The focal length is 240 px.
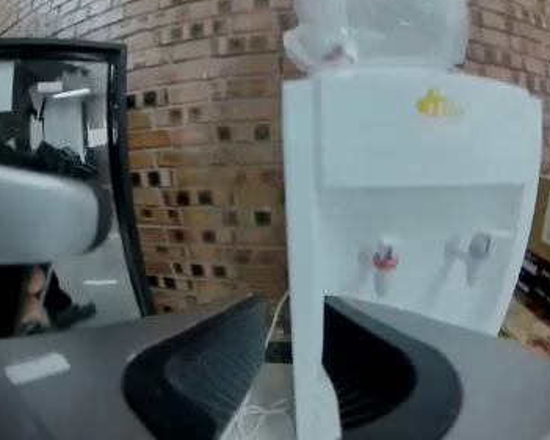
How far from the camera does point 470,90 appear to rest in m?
0.16

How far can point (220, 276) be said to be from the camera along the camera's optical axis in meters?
0.75

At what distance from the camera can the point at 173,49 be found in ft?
1.77

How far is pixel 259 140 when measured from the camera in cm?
59.5

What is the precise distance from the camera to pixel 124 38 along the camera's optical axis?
1.770 ft

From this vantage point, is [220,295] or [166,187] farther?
[220,295]

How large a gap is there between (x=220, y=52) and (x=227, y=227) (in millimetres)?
489

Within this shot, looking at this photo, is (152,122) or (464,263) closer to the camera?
(464,263)

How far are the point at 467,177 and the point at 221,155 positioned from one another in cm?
56.6

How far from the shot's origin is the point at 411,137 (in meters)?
0.18

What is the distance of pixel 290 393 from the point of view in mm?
675

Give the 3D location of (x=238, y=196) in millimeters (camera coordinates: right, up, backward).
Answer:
(-100, 64, -653)

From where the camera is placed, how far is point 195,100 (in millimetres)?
581

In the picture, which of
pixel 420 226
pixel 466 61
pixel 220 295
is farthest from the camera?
pixel 220 295

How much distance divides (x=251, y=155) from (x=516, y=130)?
0.56 meters

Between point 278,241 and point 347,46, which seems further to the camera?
point 278,241

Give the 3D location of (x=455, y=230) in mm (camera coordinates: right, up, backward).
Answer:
(182, -16, -204)

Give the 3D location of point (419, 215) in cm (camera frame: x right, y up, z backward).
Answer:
(13.7, 0.1, -20.3)

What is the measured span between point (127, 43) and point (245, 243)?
0.71m

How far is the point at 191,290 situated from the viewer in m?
0.78

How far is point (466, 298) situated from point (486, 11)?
816 millimetres

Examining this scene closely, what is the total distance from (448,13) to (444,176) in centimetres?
20.5

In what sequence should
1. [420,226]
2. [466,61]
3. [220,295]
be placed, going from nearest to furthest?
[420,226] < [466,61] < [220,295]
